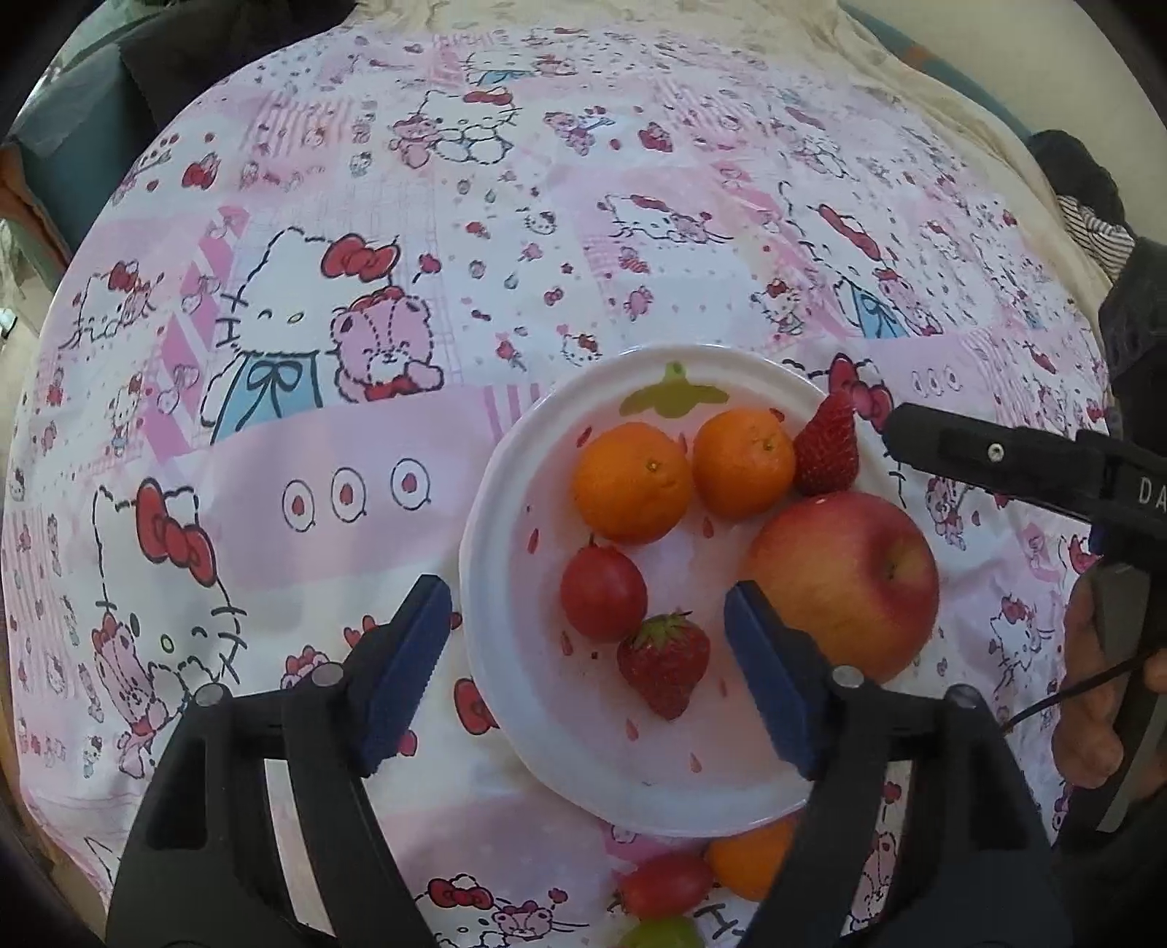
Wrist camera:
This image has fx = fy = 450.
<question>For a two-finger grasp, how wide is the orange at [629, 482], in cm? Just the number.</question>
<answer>4.2</answer>
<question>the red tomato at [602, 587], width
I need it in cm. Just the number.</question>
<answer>2.9</answer>
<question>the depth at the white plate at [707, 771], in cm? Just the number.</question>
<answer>14.1</answer>
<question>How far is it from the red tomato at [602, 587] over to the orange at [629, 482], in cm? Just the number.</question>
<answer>3.6</answer>
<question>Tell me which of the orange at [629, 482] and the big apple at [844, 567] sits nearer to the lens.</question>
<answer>big apple</answer>
